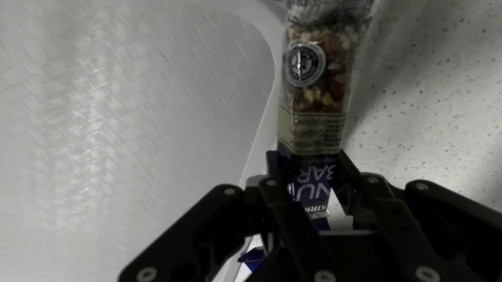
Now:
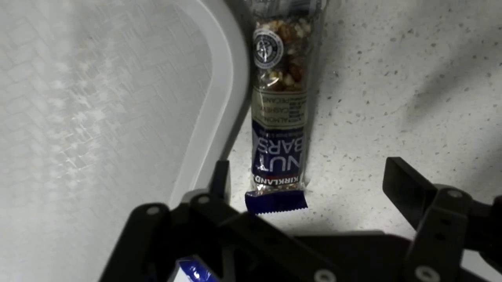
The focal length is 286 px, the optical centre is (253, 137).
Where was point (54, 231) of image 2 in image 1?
[122, 243]
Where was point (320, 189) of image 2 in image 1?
hidden
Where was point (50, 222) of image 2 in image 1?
[119, 235]
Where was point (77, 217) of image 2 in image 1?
[144, 228]
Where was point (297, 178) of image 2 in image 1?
moved
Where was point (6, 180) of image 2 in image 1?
[80, 198]
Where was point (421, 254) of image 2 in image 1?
on the gripper
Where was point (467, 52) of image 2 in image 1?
out of view
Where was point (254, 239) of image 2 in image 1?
on the gripper
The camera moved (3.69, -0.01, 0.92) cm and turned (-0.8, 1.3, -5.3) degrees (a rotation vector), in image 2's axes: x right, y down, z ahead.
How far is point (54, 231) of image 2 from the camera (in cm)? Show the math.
Match in image 1: (122, 243)
Lens distortion: small
Corrected for the turn = (122, 243) rotated by (0.8, -1.3, 5.3) degrees = (106, 227)
Shift in x = 106 - 54 = 52 px
Pixels from centre = 106 - 253 = -147 px
Depth = (focal length × move right - pixels from centre × move ahead) / shift = (286 × 3.69 - (-147) × 0.92) / 52 = (1055.34 - (-135.24)) / 52 = 1190.58 / 52 = 22.9 cm
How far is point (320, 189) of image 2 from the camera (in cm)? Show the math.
Match in image 1: hidden, so can't triangulate
Depth by eye ≈ 22.2 cm
